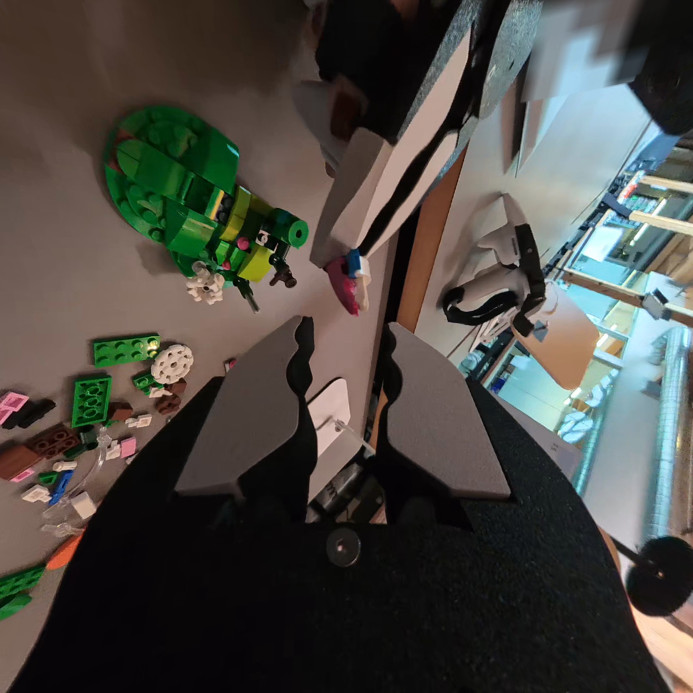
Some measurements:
- Compared with the surface at 639,296, is the surface at 106,167 farther from the camera? True or false?
- false
- Which has more distance from the camera: the surface at 252,23 or the surface at 196,386?
- the surface at 196,386
- Need depth of the surface at 68,475 from the camera. A rough figure will do.
- 18 centimetres
- What distance separates the surface at 238,177 from the camera? A rough figure will do.
- 17 centimetres
